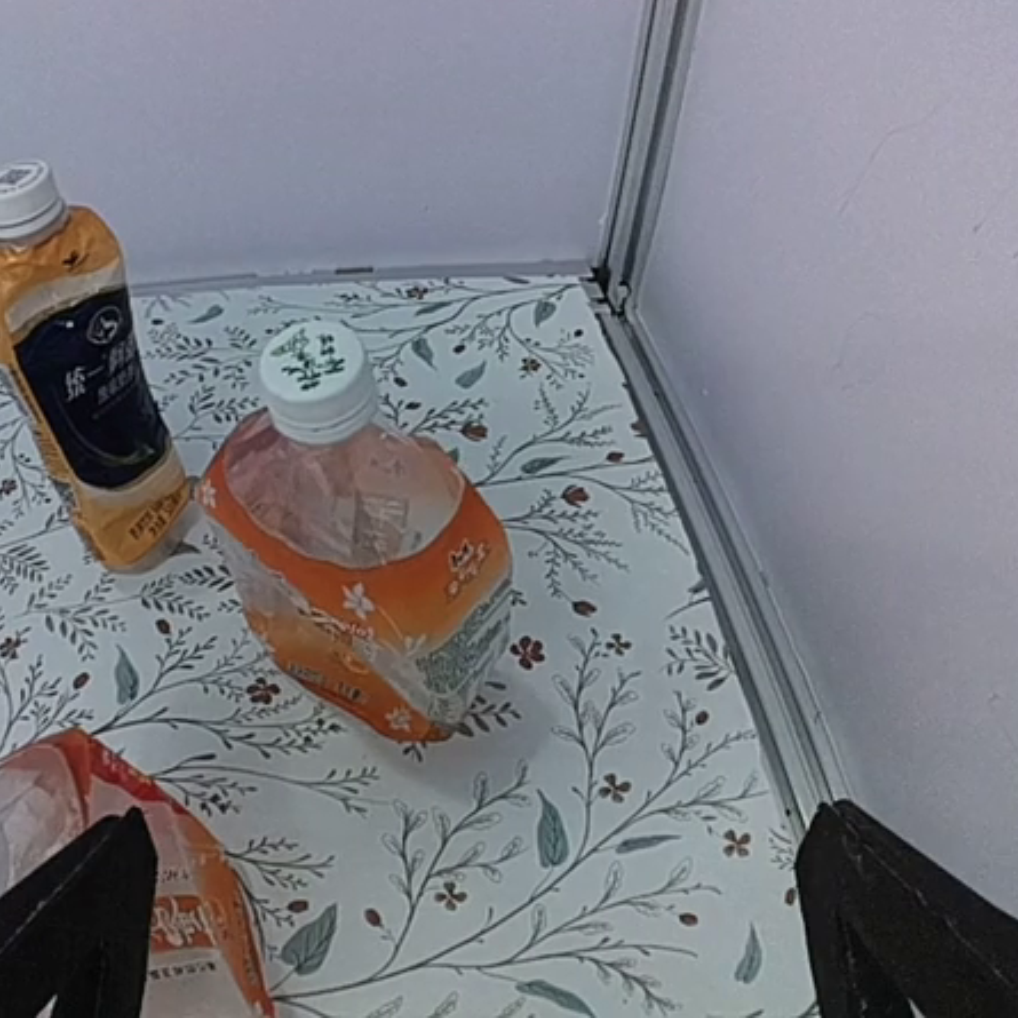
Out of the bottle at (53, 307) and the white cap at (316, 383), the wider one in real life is the bottle.
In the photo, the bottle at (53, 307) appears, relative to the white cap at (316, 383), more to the left.
